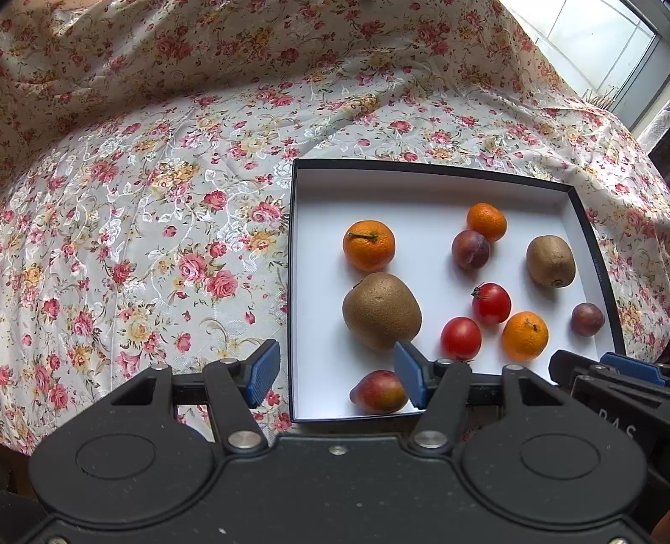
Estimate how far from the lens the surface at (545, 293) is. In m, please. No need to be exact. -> Close to 0.28 metres.
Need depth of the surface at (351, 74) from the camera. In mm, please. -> Close to 374 millimetres.
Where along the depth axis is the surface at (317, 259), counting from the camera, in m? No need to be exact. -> I'd say 0.27 metres.
